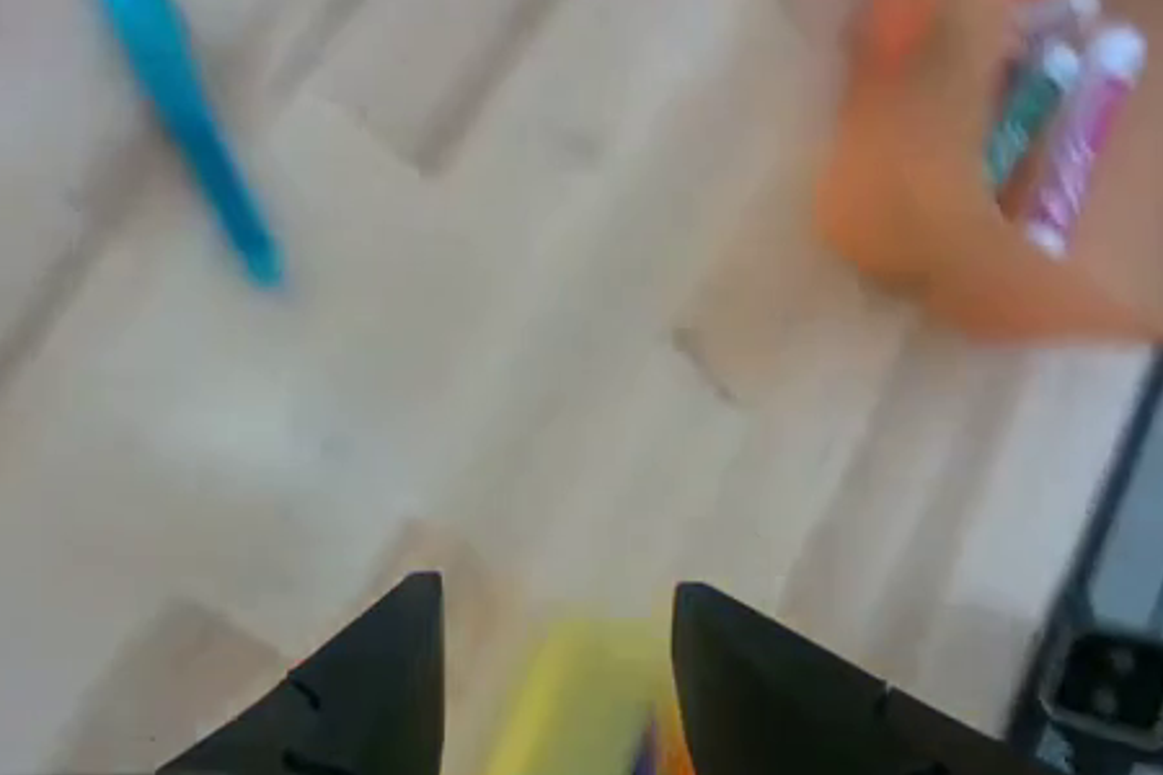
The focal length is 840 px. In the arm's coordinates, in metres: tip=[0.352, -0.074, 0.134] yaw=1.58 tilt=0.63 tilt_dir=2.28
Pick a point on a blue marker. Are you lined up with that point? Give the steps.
Blue marker: at (189, 140)
Going straight down, the gripper lands at: (303, 560)
Offset right in the image ≈ -0.031 m
Offset up in the image ≈ 0.102 m
Image right, in the arm's axes = (cos(yaw), sin(yaw)) = (cos(1.58), sin(1.58)) = (-0.009, 1.000)
Image up, in the arm's axes = (-sin(yaw), cos(yaw)) = (-1.000, -0.009)
Move = offset right × image right + offset up × image up = -0.031 × (-0.009, 1.000) + 0.102 × (-1.000, -0.009) = (-0.102, -0.032) m
New position = tip + move = (0.352, -0.074) + (-0.102, -0.032) = (0.250, -0.106) m
Length of the move = √((-0.102)² + (-0.032)²) = 0.107 m
Lined up (within 0.02 m)? 0.107 ≥ 0.02, so no
